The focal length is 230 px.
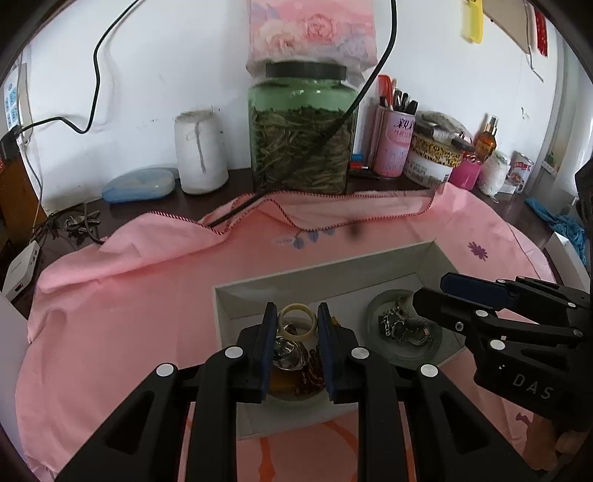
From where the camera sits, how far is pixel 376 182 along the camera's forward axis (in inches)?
13.46

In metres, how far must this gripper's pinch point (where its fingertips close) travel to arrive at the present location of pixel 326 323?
0.033

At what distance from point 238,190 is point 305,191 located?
0.373 ft

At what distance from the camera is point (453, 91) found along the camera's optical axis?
28.7 centimetres

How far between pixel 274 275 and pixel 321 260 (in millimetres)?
83

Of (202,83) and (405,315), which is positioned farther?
(202,83)

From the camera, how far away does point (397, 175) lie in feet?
1.144

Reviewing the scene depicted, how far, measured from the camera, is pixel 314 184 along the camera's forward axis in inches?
9.67

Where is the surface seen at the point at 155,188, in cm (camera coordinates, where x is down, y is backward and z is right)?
(-9.5, -28.6, -21.2)

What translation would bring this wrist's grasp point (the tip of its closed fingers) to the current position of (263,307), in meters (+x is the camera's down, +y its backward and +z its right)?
(0.006, -0.035, -0.025)

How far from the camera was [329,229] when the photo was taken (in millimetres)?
248

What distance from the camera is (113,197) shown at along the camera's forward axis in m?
0.284

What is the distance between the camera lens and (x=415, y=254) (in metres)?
0.181

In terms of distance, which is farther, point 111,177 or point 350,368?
point 111,177

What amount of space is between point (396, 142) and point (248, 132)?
0.231 m

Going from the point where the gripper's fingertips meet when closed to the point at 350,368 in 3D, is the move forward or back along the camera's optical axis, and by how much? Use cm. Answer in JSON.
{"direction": "back", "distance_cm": 5.6}

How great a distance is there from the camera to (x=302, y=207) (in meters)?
0.244

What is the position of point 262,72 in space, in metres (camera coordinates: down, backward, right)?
(-0.186, -0.180, -0.036)

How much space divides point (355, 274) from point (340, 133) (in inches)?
5.72

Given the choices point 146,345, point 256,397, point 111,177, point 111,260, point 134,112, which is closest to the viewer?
point 256,397

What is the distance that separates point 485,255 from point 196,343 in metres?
0.346

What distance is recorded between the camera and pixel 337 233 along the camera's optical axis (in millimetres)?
246

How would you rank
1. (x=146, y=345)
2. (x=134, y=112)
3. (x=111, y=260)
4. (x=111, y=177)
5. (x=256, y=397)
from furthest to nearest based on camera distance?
1. (x=111, y=177)
2. (x=134, y=112)
3. (x=111, y=260)
4. (x=146, y=345)
5. (x=256, y=397)

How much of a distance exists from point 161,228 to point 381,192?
27.1cm

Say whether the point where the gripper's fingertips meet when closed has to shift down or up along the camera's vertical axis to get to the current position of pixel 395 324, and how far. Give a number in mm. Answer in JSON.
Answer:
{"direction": "down", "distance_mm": 19}

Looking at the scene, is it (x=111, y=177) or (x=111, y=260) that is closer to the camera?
(x=111, y=260)

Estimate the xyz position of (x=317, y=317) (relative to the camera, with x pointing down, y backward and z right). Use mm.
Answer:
(37, -124, 11)
